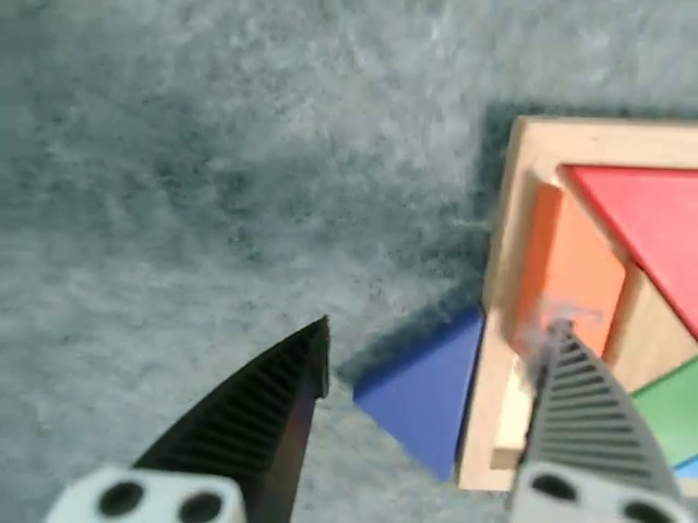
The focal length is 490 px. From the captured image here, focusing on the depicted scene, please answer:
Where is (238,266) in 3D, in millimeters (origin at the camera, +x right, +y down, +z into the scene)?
(-33, 0, 145)

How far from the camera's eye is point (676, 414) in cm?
14.9

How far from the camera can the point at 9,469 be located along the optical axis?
185mm

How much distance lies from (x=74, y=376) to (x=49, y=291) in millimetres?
32

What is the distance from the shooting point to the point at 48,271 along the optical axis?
14.8 centimetres

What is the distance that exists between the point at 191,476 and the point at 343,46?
0.325 feet

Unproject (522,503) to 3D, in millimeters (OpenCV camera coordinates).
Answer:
(24, 33, 69)

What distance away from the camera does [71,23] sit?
0.120 m

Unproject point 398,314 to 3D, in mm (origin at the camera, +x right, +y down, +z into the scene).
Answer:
(15, 15, 150)

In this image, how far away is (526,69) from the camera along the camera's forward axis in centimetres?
12.0

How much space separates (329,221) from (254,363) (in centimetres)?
4.7

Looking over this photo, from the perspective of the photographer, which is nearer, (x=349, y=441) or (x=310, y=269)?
(x=310, y=269)

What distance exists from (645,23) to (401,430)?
130mm

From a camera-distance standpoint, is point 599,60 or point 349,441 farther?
point 349,441

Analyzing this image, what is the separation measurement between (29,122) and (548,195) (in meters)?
0.135

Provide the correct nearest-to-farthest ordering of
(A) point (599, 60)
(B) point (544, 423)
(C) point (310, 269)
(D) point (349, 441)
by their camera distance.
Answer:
(B) point (544, 423), (A) point (599, 60), (C) point (310, 269), (D) point (349, 441)

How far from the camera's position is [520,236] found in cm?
13.1

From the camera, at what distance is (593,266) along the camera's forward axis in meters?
0.130

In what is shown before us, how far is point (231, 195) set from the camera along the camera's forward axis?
136mm

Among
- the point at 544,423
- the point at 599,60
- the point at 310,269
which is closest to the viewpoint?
the point at 544,423

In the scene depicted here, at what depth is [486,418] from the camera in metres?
0.156

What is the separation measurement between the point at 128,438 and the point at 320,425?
0.069m
